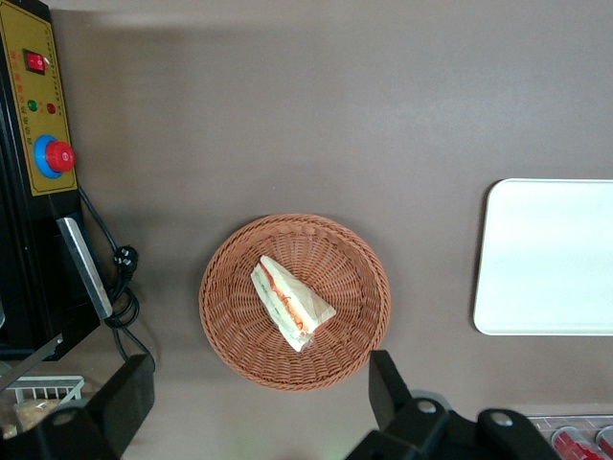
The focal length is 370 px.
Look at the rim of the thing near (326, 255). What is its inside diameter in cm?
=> 27.4 cm
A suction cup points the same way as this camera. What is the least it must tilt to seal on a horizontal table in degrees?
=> 12°
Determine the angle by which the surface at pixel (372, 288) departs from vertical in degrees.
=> 28°
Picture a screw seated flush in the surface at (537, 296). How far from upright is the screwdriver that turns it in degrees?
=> 1°
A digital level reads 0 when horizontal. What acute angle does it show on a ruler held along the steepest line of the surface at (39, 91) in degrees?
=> 90°
